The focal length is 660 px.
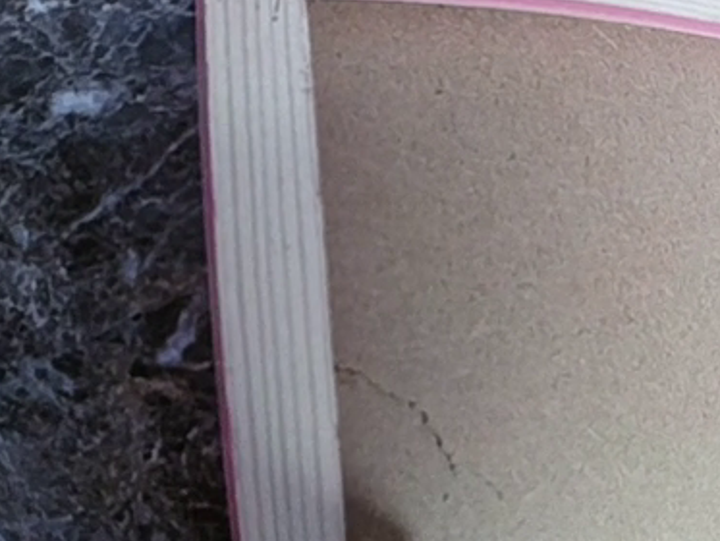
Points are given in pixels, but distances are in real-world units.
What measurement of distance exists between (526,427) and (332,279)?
42mm

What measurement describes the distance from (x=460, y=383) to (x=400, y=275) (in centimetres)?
2.0

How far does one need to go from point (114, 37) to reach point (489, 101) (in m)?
0.06

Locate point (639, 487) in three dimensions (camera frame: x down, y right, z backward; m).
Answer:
(0.042, 0.054, -0.115)

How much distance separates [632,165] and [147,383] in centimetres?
9.3

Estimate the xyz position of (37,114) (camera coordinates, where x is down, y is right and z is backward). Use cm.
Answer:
(-2.4, -5.0, -9.3)

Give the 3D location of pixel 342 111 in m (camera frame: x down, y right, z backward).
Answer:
(-0.025, -0.003, -0.102)

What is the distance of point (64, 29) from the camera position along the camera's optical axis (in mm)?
94

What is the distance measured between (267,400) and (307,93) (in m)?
0.04

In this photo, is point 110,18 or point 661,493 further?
point 661,493

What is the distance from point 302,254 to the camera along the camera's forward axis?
9.0cm

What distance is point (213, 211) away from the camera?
0.09 meters

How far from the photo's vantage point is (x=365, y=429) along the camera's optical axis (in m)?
0.10

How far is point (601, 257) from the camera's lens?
114mm

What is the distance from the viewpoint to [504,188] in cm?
10.9

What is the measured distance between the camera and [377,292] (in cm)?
10.3

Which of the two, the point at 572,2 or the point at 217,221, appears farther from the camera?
the point at 572,2

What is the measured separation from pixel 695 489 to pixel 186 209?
11.2cm

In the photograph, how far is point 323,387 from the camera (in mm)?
90

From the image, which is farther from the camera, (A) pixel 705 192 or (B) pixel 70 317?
(A) pixel 705 192

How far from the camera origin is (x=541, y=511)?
0.359 feet
